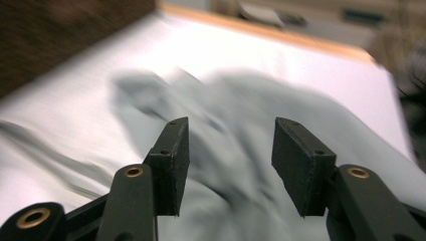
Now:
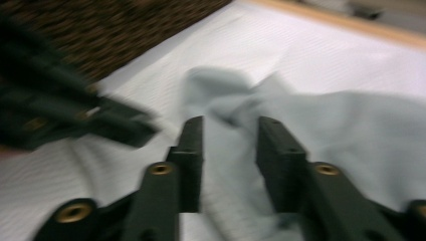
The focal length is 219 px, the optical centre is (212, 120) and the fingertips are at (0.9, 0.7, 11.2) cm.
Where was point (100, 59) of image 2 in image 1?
[23, 66]
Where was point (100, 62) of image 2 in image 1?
[23, 70]
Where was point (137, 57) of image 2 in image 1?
[59, 64]
